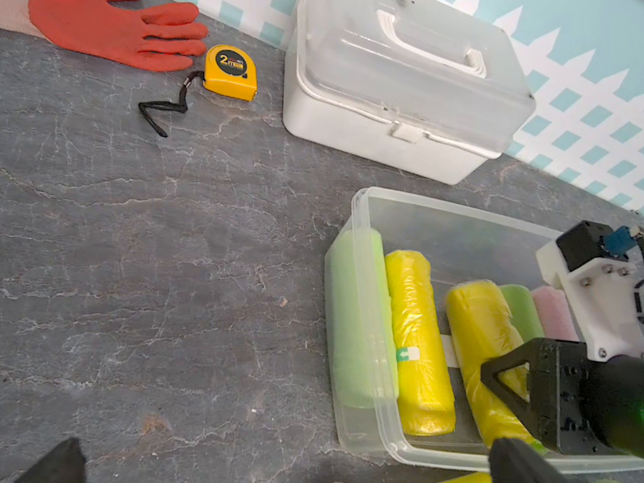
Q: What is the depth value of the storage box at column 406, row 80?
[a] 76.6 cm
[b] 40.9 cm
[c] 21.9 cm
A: b
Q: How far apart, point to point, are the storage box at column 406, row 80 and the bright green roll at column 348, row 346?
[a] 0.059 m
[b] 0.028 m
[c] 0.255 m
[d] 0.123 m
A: c
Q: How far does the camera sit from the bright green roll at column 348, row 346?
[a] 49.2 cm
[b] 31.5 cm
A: b
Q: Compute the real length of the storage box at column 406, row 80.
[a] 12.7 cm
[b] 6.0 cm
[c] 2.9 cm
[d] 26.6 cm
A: d
